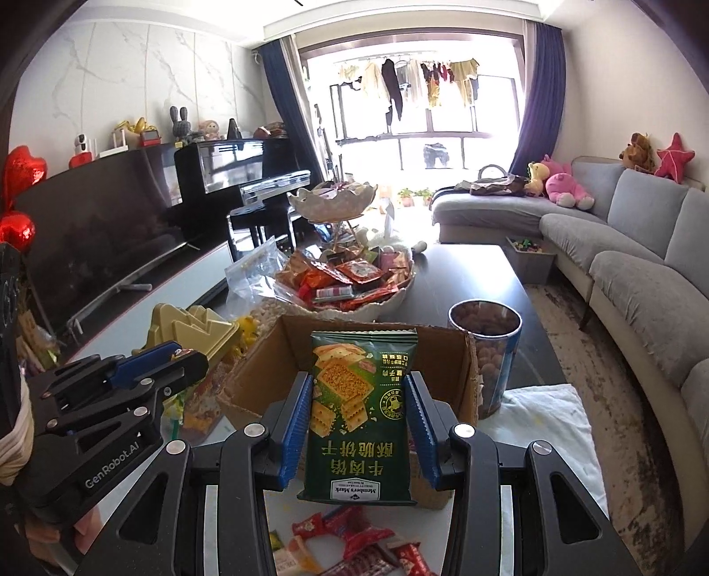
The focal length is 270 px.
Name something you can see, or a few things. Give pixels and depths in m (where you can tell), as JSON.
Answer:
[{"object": "white sheet", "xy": [550, 425], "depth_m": 0.286}, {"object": "clear tub", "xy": [485, 349]}, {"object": "green cracker packet", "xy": [361, 420], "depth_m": 0.106}]

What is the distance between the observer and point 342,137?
362.9 centimetres

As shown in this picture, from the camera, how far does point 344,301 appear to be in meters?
0.478

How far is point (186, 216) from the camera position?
1.579 m

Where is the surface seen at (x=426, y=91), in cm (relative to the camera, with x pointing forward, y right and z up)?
(237.6, 78.3, 248.0)

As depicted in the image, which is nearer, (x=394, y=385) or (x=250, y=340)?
(x=394, y=385)

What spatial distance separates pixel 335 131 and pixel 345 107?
435 mm

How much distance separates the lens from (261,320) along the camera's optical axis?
540 mm

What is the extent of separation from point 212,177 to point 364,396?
6.338 feet

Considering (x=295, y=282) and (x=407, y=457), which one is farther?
(x=295, y=282)

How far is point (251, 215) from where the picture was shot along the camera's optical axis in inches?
78.69

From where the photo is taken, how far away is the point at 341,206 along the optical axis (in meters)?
0.502

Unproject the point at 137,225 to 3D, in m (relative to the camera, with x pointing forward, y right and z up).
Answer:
(1.241, -1.380, 0.498)

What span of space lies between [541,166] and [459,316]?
235.5cm

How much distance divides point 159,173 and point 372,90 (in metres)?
2.495

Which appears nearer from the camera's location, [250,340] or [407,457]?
[407,457]

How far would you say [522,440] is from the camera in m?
0.284

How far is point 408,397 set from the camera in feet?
0.337
